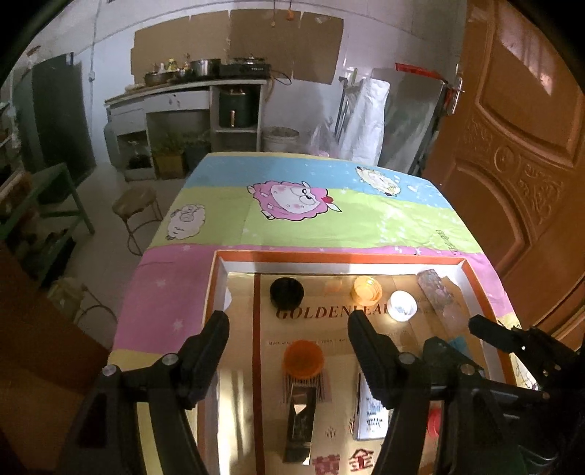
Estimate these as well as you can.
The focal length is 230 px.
- How much distance separates the camera from the upturned orange cap at <366, 289>?
(A) 38cm
(B) 22cm
- (B) 22cm
- Give the depth of the kitchen counter at <190, 91> relative to the camera.
(A) 20cm
(B) 101cm
(C) 59cm
(D) 35cm
- (B) 101cm
- What depth does the camera see the shallow orange-rimmed gold box at <340, 257> at?
(A) 12cm
(B) 38cm
(C) 6cm
(D) 21cm
- (D) 21cm
- Check whether the white cap at <402, 305> lies at a greater depth than the cartoon sheep cloth at <293, 201>.
(A) No
(B) Yes
- (A) No
- How far is the black cap at <287, 291> from me, looking through this camera?
(A) 12cm
(B) 20cm
- (B) 20cm
- Camera distance of the stool at <137, 208>?
(A) 85cm
(B) 159cm
(C) 298cm
- (A) 85cm
- Work out how far pixel <122, 375> is from the camera's viewpoint.
(A) 6cm
(B) 9cm
- (A) 6cm
